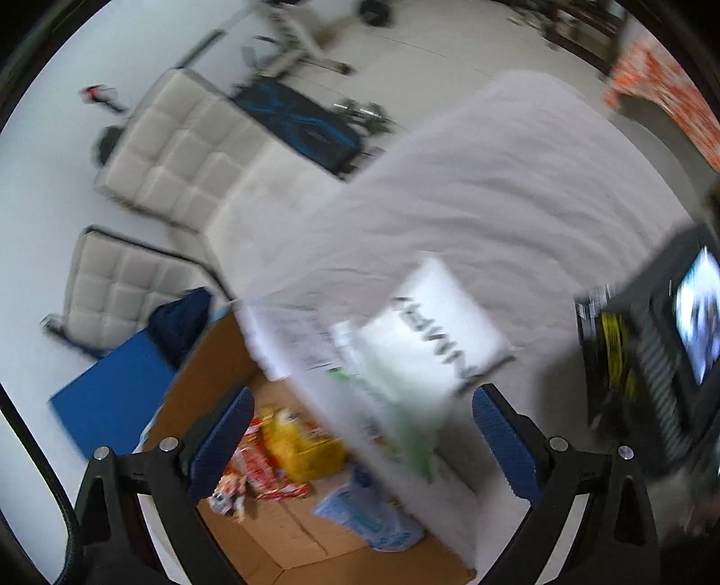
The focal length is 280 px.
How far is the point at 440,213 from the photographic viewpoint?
244 millimetres

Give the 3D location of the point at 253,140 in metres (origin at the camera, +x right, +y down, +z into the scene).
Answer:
(-0.309, -0.478, 0.655)

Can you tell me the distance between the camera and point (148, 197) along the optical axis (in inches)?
21.87

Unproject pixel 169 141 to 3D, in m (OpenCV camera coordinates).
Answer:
(-0.495, -0.427, 0.498)

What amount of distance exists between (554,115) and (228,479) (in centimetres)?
63.1

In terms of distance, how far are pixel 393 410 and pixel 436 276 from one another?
0.390 feet

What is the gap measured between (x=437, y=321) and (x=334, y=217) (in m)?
0.170

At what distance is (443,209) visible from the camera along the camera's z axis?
243 mm

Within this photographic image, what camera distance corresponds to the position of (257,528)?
283 millimetres

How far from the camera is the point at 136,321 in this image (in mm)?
677

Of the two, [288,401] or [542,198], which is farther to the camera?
[288,401]

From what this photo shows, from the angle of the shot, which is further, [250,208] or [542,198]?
[250,208]

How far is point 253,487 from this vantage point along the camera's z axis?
0.288 meters

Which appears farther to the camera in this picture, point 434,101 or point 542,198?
point 434,101

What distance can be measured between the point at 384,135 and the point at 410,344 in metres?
1.127

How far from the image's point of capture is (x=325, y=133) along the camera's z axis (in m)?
1.023

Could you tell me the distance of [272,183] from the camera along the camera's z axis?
718mm
